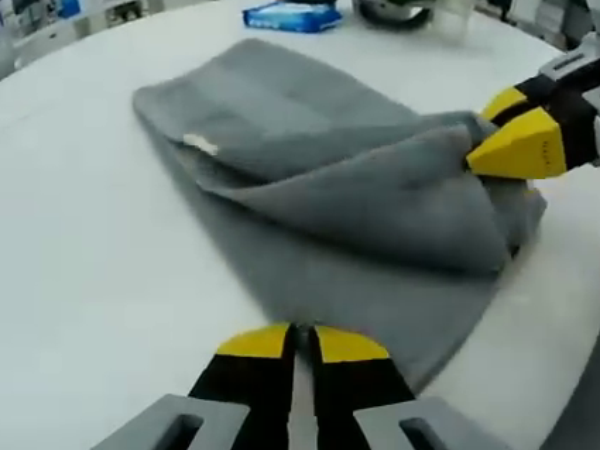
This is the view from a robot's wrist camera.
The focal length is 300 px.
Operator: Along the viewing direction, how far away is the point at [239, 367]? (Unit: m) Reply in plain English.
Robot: The point at [239, 367] appears at a camera distance of 0.084 m.
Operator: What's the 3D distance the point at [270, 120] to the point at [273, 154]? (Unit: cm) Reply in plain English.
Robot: The Euclidean distance from the point at [270, 120] to the point at [273, 154] measures 5.9 cm.
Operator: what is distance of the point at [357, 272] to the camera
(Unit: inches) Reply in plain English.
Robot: Relative to the camera, the point at [357, 272] sits at a depth of 5.5 in.
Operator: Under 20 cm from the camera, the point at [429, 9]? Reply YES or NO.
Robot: NO.
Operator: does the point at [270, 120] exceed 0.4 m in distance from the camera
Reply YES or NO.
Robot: NO.
